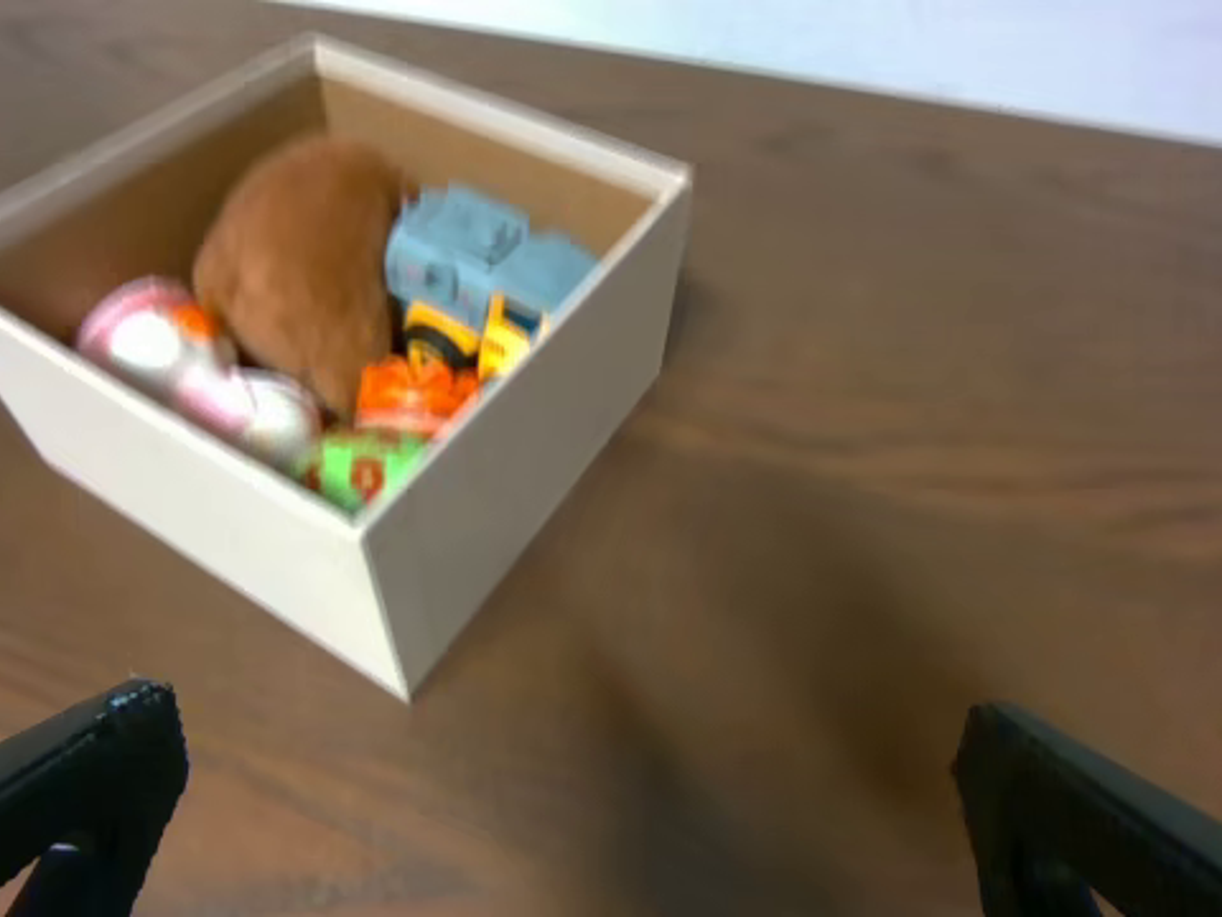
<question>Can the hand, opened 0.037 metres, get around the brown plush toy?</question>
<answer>Nope</answer>
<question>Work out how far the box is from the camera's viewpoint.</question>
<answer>0.217 metres</answer>
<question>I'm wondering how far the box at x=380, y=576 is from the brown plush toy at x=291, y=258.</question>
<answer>0.145 metres</answer>
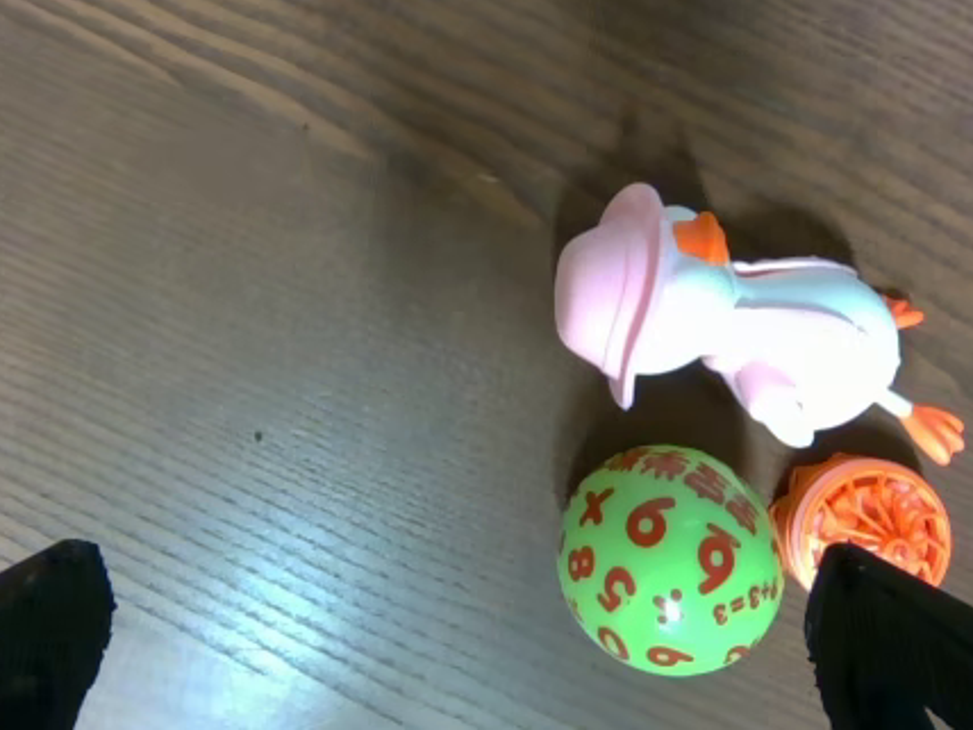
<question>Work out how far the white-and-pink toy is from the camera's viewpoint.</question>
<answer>0.216 metres</answer>
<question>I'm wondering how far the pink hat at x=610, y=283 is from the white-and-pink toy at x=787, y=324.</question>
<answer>0.054 metres</answer>
